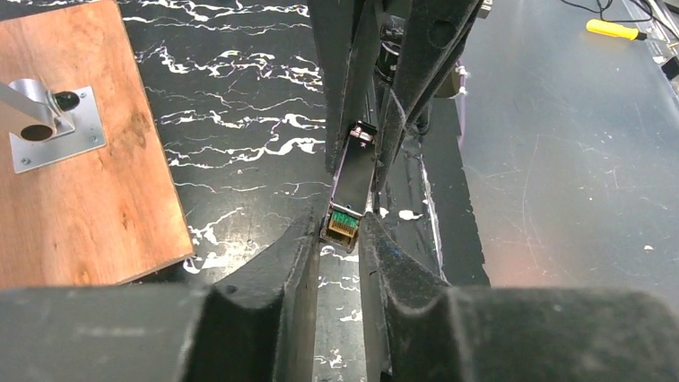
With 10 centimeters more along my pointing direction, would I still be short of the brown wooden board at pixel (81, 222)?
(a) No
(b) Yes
b
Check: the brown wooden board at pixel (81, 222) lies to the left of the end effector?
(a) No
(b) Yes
b
